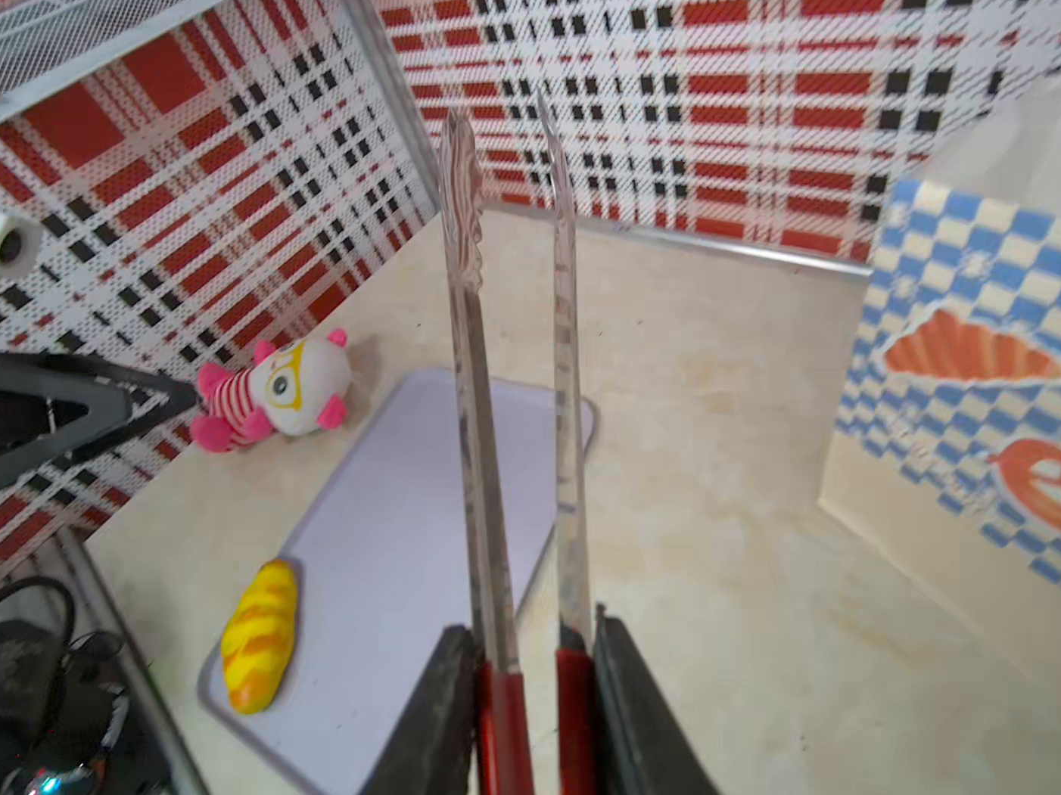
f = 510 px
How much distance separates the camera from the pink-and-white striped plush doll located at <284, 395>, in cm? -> 59.1
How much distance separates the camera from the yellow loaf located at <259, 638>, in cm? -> 44.0
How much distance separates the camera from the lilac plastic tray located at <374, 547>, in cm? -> 50.6
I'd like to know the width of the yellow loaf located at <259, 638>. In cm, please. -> 6.2
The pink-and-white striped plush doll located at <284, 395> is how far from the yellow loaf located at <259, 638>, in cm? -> 24.9
